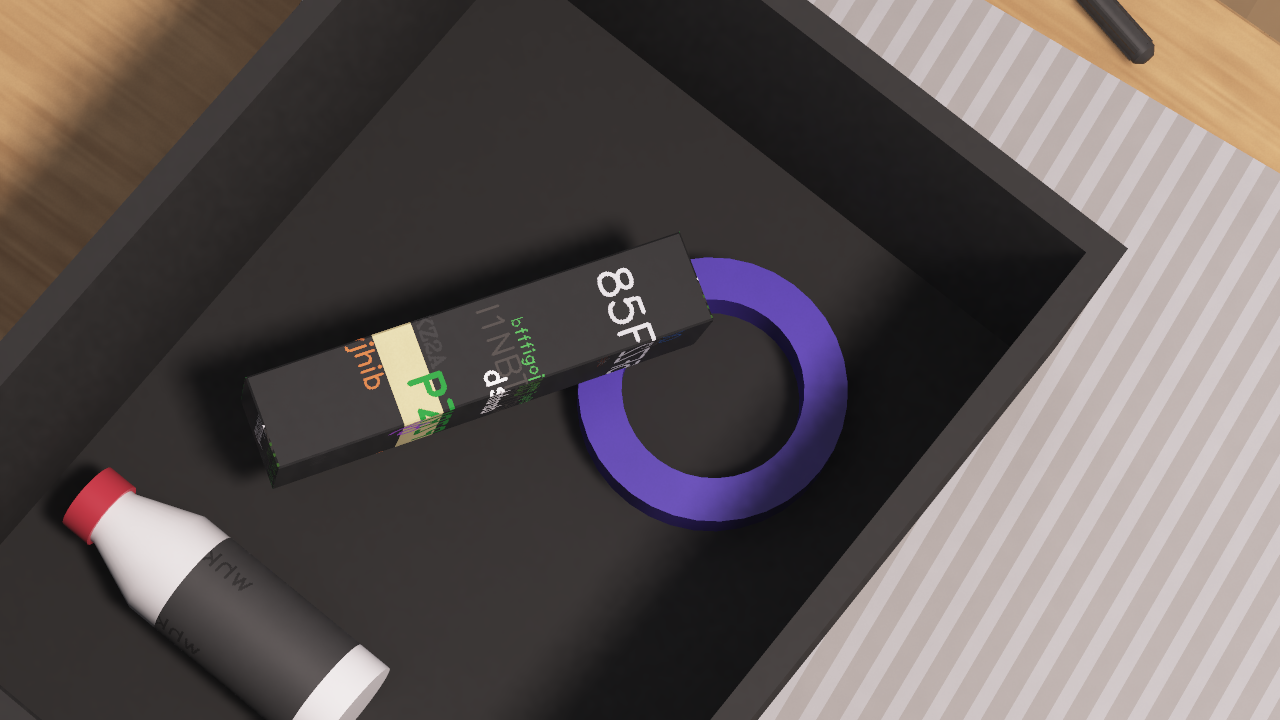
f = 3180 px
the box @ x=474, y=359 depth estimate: 1.3 metres
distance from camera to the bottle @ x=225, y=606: 1.3 metres
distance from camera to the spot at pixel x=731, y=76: 1.3 metres
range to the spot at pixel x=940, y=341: 1.3 metres
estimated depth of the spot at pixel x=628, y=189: 1.4 metres
